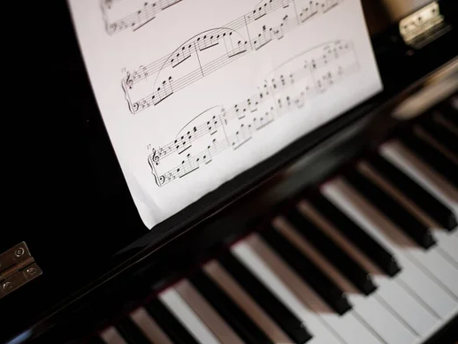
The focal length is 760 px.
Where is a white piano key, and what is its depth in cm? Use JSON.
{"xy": [380, 279], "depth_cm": 62.0}
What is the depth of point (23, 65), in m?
0.494
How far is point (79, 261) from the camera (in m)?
0.545
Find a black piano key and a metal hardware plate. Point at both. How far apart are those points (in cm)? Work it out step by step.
Black piano key: pixel (266, 300), depth ≈ 60.2 cm
Metal hardware plate: pixel (1, 276), depth ≈ 52.1 cm
Difference across the image ≈ 19.1 cm
Depth difference = 60.2 - 52.1 = 8.1 cm
Distance = √(difference across the image² + depth difference²) = √(19.1² + 8.1²) = 20.7 cm
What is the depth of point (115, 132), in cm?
50.4
